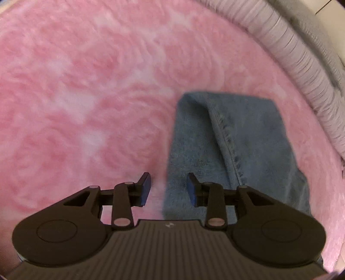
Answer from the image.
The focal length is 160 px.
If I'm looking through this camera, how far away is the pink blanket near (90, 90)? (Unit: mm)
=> Close to 154 millimetres.
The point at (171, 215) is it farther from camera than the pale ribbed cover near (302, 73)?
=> No.
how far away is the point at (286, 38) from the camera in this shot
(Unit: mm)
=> It's about 259 millimetres away.
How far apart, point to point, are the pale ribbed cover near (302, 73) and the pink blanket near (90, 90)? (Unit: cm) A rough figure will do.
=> ~47 centimetres
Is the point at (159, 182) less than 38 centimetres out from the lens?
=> Yes.
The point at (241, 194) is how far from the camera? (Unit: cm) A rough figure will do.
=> The camera is 9 centimetres from the point at (241, 194).
